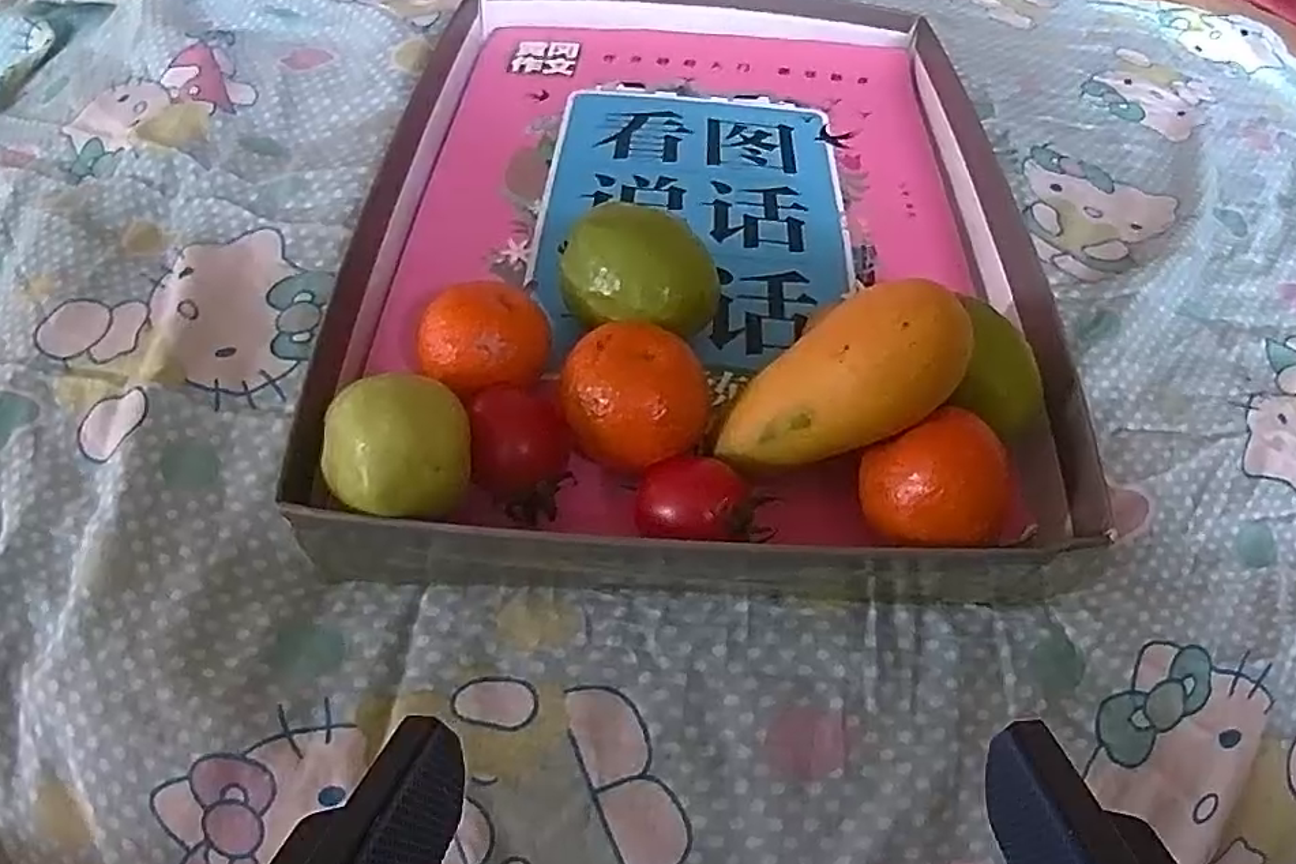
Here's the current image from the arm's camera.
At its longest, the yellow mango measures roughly 7.7 centimeters.
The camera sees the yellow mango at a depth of 20.8 centimeters.
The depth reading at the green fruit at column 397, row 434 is 19.2 centimeters.
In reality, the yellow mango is 3.4 centimeters wide.
